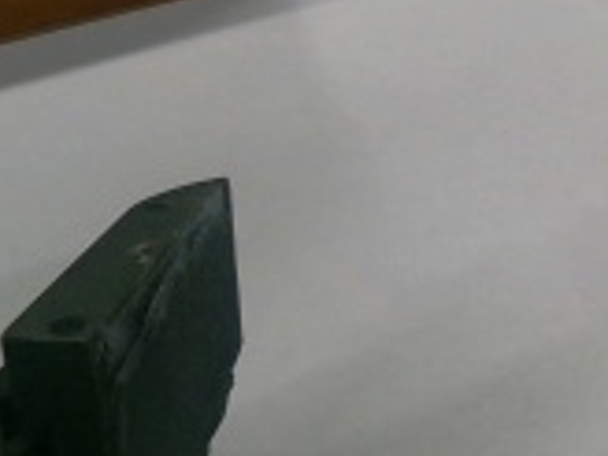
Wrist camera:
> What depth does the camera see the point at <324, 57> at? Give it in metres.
I'd estimate 0.168 metres.
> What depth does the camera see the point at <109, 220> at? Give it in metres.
Somewhere near 0.143 metres.
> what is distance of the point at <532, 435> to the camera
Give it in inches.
The camera is 4.8 inches from the point at <532, 435>.
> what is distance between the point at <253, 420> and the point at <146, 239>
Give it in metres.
~0.049 metres
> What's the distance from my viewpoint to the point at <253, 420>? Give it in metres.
Looks like 0.123 metres.
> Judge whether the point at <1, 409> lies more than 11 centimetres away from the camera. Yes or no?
no
